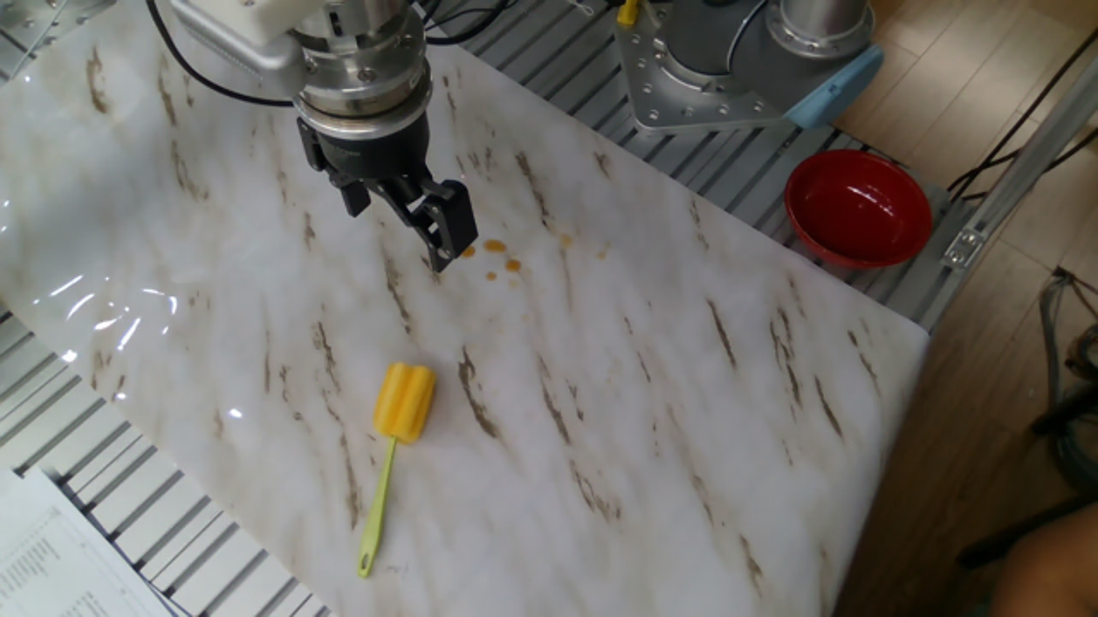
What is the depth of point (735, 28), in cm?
90.5
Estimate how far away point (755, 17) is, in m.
0.89
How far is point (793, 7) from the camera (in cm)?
80.7
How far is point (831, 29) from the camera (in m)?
0.80
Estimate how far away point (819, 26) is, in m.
0.80
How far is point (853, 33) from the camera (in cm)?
81.3
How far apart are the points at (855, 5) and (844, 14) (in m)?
0.01
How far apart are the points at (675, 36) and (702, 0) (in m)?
0.08
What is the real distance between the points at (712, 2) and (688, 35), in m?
0.06
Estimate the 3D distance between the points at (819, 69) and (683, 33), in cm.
19.1
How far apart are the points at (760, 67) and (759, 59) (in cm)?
1.0
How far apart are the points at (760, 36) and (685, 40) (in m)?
0.11
